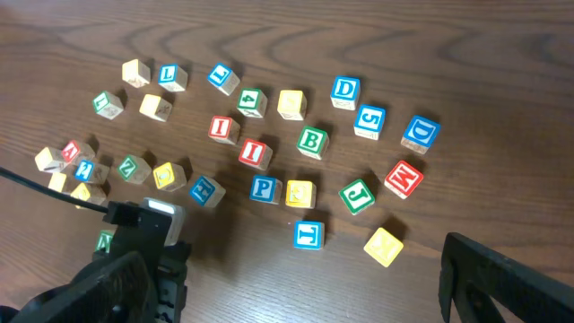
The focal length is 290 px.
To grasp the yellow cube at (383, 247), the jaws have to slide right.
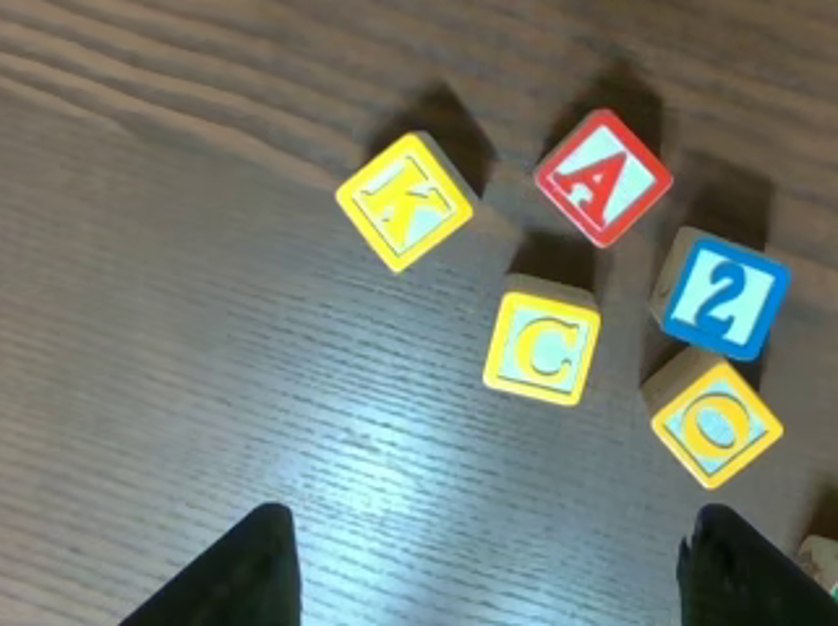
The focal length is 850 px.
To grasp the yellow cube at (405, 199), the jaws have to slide left.
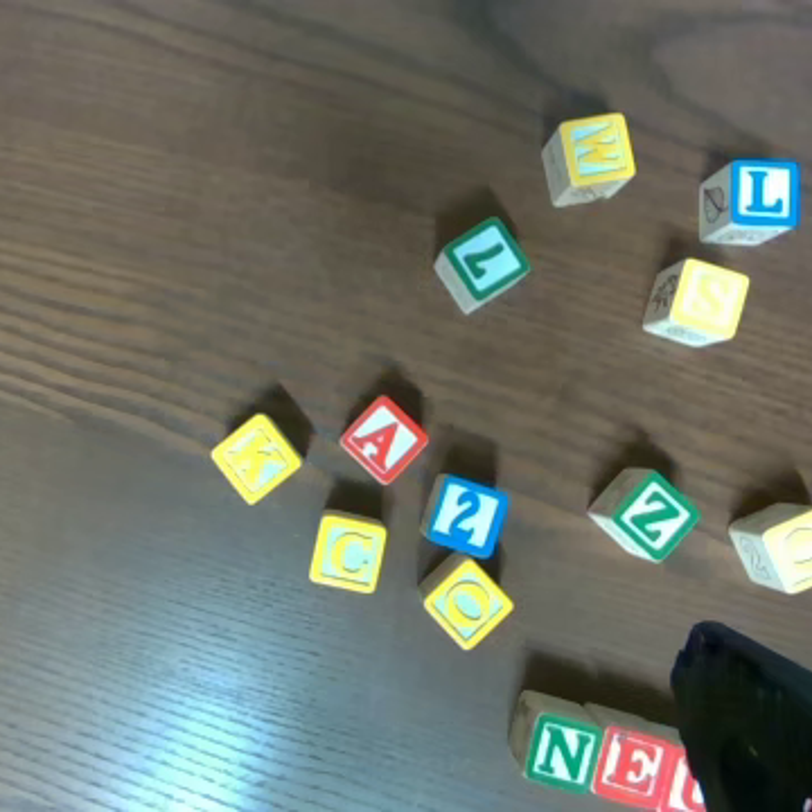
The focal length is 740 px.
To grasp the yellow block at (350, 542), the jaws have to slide right.
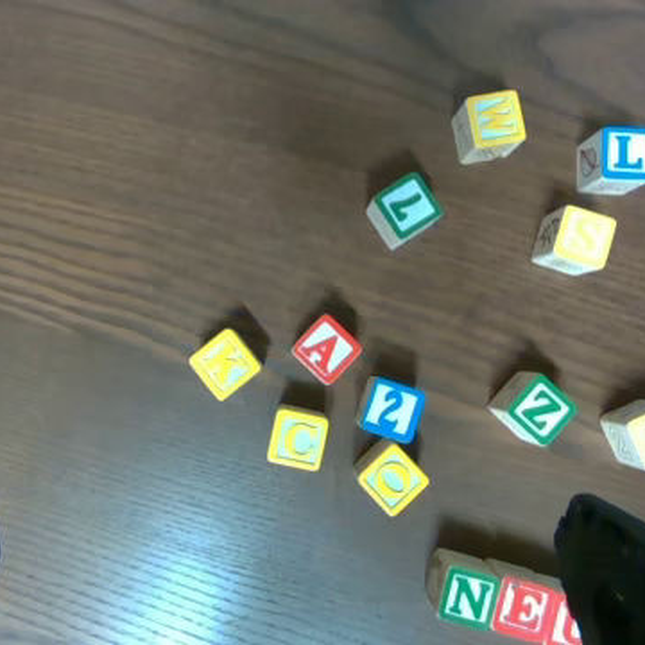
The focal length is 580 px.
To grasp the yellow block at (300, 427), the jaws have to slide right.
